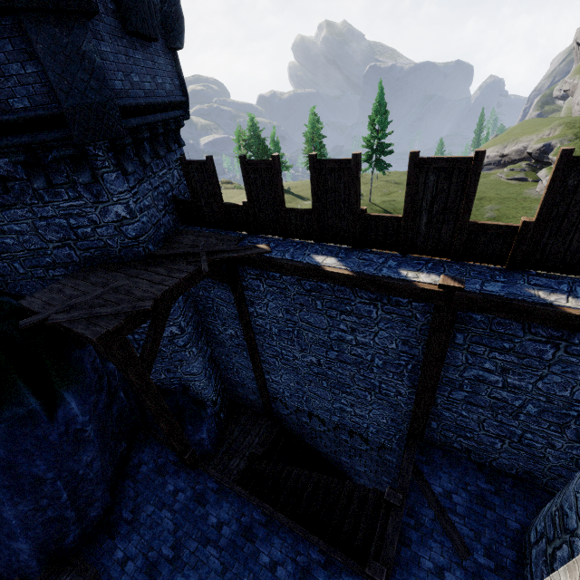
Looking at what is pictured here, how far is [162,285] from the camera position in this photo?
20.2ft

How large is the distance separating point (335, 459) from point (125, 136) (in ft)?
39.3

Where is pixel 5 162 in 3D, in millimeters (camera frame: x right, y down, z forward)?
(-5916, -2652, 6039)

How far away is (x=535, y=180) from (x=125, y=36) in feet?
195

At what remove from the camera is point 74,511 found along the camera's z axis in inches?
258

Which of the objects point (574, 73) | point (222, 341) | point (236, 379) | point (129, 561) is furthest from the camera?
point (574, 73)

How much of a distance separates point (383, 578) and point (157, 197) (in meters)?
10.1

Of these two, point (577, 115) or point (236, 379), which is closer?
point (236, 379)

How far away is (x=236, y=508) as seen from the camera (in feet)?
23.1

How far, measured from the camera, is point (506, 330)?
5117mm

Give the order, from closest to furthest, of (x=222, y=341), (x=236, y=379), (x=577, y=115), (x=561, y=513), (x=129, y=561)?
(x=561, y=513)
(x=129, y=561)
(x=222, y=341)
(x=236, y=379)
(x=577, y=115)

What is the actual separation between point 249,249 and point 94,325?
3.53 metres

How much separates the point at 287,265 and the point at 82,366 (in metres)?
5.36

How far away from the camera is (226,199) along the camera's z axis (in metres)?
57.0

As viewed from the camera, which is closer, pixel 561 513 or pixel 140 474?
pixel 561 513

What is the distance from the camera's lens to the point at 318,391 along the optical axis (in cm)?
912

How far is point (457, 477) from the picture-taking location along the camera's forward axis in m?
7.08

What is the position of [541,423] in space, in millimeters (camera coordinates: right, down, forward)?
(5020, 2668, 5789)

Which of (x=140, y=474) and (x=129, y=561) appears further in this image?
(x=140, y=474)

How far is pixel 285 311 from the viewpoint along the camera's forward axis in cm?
778

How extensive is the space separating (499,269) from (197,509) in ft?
28.4

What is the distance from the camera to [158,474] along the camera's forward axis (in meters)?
7.93

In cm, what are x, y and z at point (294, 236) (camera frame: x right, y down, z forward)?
(11, -138, 754)
